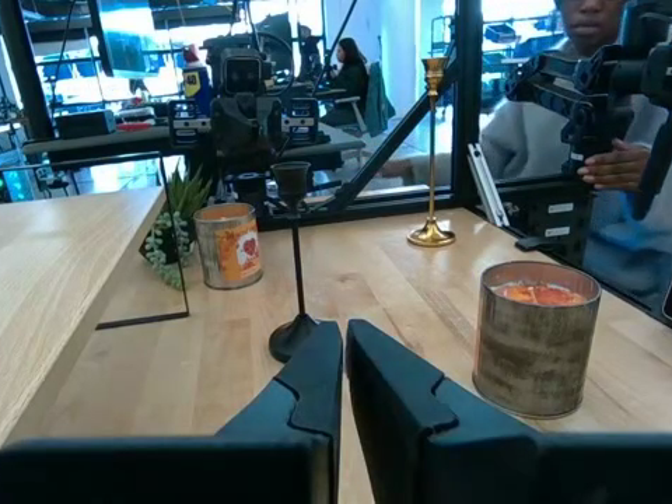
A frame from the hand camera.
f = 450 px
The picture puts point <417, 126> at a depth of 30.5 inches.
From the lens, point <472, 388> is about 14.2 inches away.
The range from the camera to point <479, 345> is 13.8 inches.
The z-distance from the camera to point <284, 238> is 27.6 inches.
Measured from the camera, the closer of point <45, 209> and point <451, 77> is point <45, 209>.
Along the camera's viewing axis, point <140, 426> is 13.1 inches out.
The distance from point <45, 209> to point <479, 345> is 15.0 inches.
